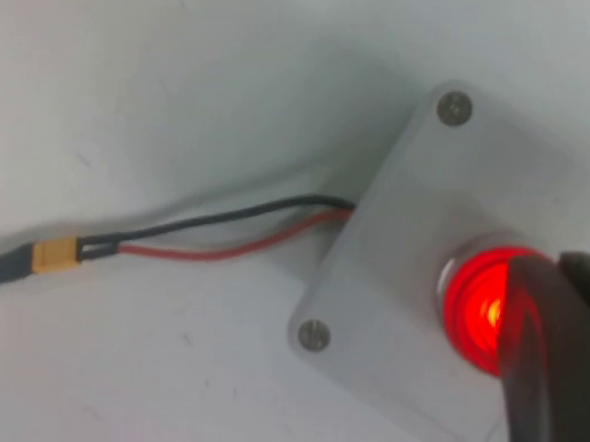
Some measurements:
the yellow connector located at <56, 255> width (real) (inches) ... 0.4
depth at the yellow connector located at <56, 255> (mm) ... 234
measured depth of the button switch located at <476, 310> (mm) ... 136
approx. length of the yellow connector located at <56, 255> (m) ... 0.015
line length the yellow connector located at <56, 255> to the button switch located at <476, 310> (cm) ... 15.2
